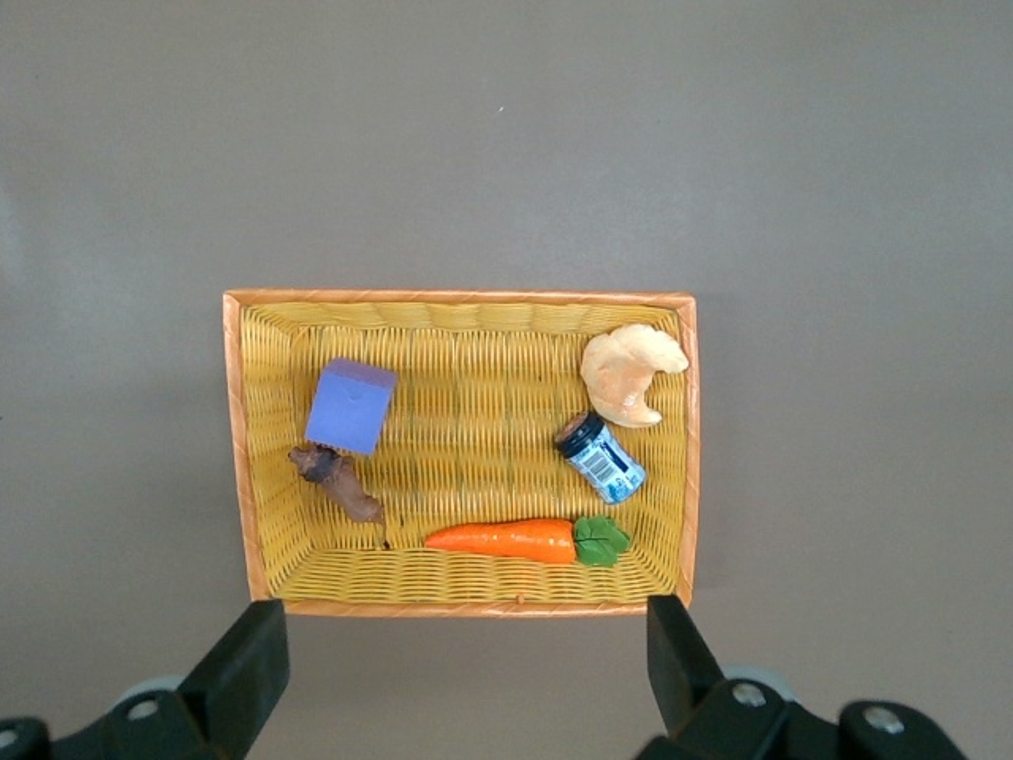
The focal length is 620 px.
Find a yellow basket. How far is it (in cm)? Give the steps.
Pixel: (486, 363)
Edges: (235, 452), (699, 455)
Size in the image = √((699 - 235)² + (455 - 452)²) = 464 px
True size ≈ 39.4 cm
Distance from the camera = focal length × true size / size in the image = 620 × 39.4 / 464 = 52.6 cm
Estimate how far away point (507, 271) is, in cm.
56.7
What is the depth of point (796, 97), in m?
0.55
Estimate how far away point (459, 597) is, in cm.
54.8
